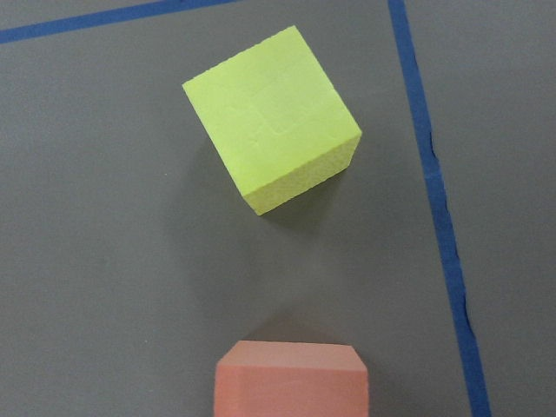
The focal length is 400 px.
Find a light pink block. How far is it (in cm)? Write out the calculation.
Position in the image: (265, 378)
Edge pixels: (216, 378), (367, 378)
Size in pixels = 367 - 216 = 151 px
Actual size: about 5.9 cm
Depth = focal length * actual size / size in pixels = 400 * 5.9 / 151 = 15.6 cm
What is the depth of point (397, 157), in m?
0.236
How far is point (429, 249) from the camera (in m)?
0.227
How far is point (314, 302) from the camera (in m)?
0.228
